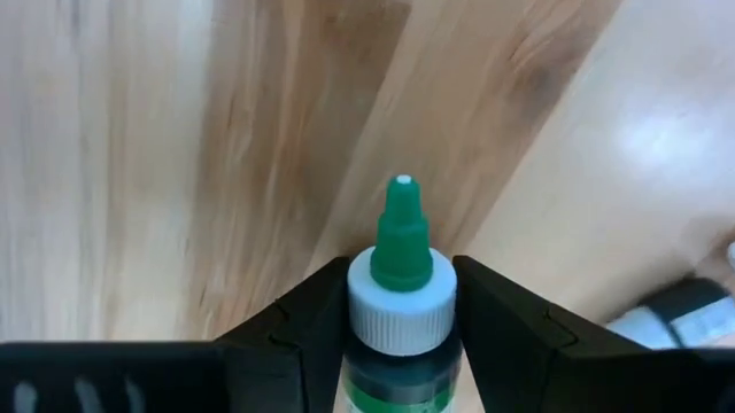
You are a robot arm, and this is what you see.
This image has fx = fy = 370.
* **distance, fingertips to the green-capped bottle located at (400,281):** 2.4 centimetres
